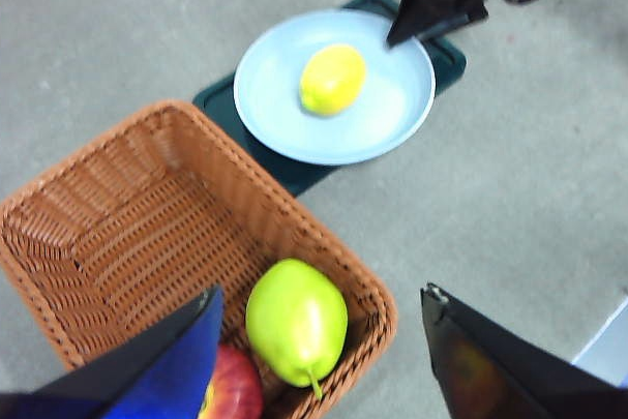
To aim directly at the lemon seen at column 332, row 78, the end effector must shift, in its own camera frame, up.
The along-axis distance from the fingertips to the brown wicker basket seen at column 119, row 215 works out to 28.5 centimeters.
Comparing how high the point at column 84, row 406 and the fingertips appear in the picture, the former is lower.
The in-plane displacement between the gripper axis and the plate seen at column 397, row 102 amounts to 7.6 centimeters right and 0.2 centimeters up.
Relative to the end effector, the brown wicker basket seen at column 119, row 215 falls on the left.
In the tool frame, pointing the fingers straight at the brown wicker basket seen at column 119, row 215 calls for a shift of 18.6 centimeters left and 8.8 centimeters down.
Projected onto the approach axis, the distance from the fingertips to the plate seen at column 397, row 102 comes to 37.4 centimeters.
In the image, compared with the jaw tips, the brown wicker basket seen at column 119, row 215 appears higher.
